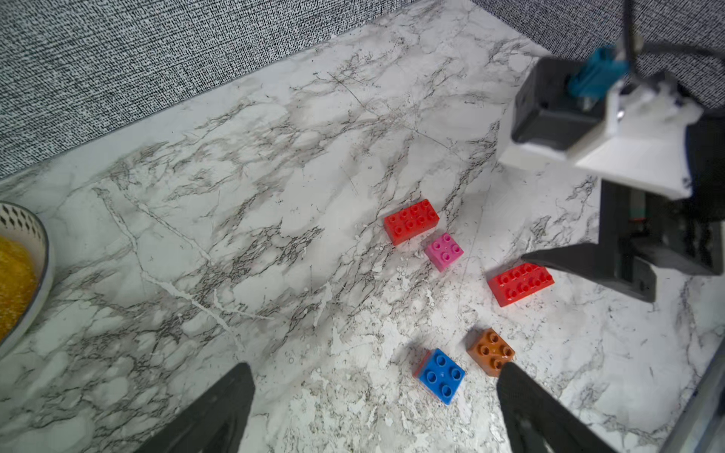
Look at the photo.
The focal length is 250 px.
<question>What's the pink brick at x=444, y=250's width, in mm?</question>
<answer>35 millimetres</answer>
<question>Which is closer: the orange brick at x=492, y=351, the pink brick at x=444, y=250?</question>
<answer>the orange brick</answer>
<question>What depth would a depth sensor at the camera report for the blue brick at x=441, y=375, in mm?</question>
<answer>226 millimetres</answer>
